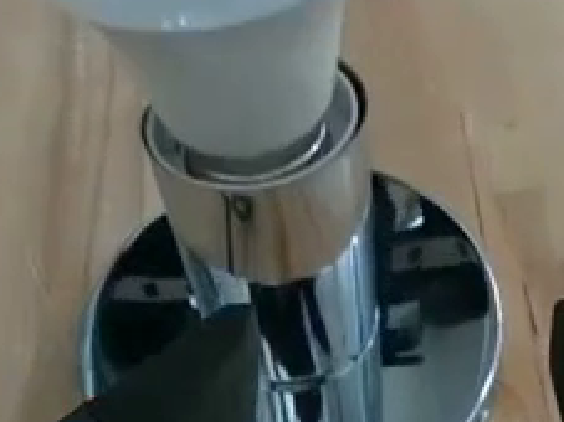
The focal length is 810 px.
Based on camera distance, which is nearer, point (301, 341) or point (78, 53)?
point (301, 341)

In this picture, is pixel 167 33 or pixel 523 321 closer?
pixel 167 33

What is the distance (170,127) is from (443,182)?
0.121m

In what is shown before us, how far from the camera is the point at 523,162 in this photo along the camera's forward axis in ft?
0.757

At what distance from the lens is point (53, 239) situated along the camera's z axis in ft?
0.769

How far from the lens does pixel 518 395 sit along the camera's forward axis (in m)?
0.183

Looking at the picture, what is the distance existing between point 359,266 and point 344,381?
0.027 m

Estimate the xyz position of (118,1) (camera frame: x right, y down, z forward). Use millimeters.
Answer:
(-19, -24, 94)

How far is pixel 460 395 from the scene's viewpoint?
0.173 metres

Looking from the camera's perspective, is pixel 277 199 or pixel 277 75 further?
pixel 277 199

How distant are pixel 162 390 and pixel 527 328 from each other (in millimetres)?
136

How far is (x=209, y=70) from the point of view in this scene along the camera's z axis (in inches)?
4.17

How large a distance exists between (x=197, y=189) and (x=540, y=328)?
0.104 metres

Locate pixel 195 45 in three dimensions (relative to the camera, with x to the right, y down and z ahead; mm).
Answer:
(-10, -20, 100)

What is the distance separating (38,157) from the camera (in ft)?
0.849

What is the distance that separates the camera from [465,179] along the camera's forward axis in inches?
9.03

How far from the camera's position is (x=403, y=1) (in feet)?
0.953

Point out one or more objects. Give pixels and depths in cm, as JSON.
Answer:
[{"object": "socket stem", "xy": [286, 296], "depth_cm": 14.8}]
